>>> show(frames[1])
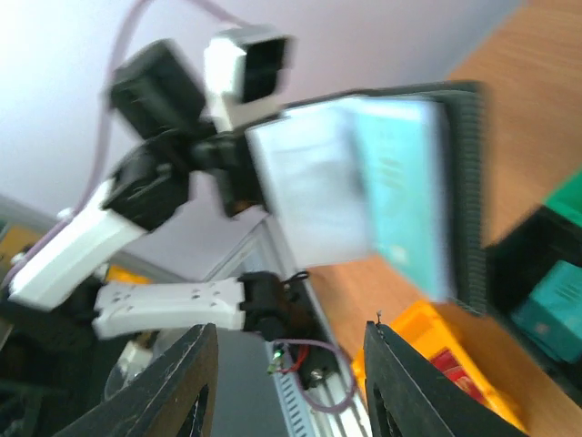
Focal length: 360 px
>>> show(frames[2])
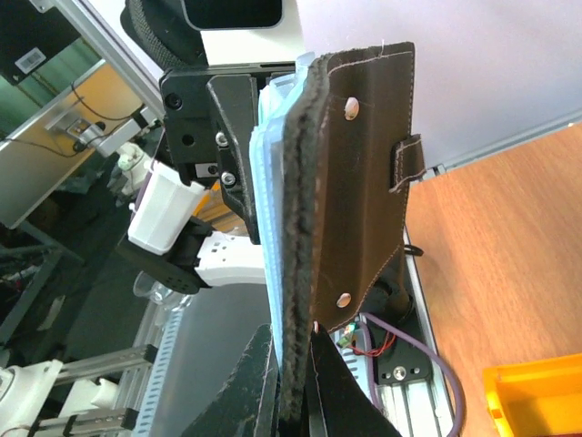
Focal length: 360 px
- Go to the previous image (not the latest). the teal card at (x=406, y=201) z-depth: 17 cm.
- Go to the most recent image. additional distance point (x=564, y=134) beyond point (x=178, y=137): 36 cm.
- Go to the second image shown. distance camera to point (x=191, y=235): 49 cm.
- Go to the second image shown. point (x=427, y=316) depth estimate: 47 cm.
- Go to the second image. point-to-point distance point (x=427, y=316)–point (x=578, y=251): 19 cm.
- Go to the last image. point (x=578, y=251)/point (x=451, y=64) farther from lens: Point (x=451, y=64).
